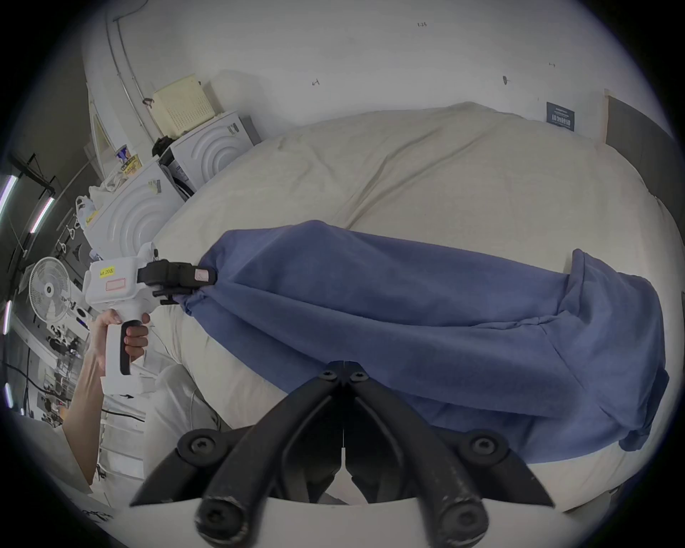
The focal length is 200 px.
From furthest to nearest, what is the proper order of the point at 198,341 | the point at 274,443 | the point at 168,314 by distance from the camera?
the point at 168,314, the point at 198,341, the point at 274,443

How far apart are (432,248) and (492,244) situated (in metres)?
0.07

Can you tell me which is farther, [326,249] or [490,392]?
[326,249]

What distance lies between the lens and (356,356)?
136 mm

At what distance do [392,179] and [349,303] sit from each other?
0.22 m

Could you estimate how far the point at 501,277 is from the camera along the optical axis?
14.4cm

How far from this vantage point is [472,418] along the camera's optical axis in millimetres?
94

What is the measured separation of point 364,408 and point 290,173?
0.49 meters

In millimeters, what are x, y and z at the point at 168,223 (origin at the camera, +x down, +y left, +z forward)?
(-233, 806, 692)

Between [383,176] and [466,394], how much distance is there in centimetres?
31.2

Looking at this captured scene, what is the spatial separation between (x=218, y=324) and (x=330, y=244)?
0.16m

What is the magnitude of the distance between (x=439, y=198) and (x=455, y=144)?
0.707 feet

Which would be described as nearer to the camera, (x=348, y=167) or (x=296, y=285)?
(x=296, y=285)

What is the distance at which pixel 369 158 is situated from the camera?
36.1 cm

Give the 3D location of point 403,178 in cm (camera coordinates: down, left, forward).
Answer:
(-14.9, -9.5, 28.4)

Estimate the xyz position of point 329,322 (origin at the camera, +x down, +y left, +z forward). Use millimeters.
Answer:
(37, 10, 155)

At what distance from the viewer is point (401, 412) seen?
6.0cm

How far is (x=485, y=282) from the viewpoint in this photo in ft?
0.48

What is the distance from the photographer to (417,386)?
0.11 metres

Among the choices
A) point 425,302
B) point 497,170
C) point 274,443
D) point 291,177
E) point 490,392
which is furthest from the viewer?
point 291,177

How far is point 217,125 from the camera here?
897 mm

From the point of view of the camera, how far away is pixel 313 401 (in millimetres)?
68

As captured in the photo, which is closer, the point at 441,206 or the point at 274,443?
the point at 274,443
